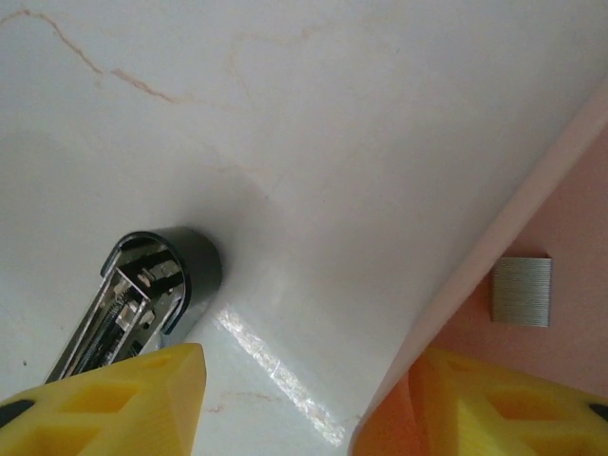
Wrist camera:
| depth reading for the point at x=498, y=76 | 90 millimetres. |
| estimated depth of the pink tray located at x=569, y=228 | 88 millimetres. |
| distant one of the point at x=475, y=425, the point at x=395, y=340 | The point at x=395, y=340. |
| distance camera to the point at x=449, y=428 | 70 millimetres. |
